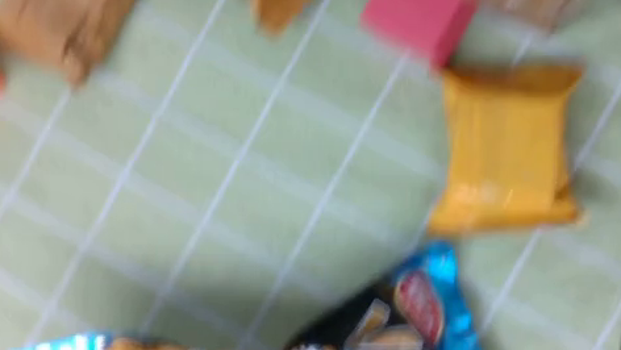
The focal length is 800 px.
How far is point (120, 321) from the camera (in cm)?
40.6
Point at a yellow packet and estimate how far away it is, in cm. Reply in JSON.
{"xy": [507, 146], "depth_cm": 34.4}
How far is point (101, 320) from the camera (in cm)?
40.7
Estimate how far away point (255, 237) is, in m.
0.40
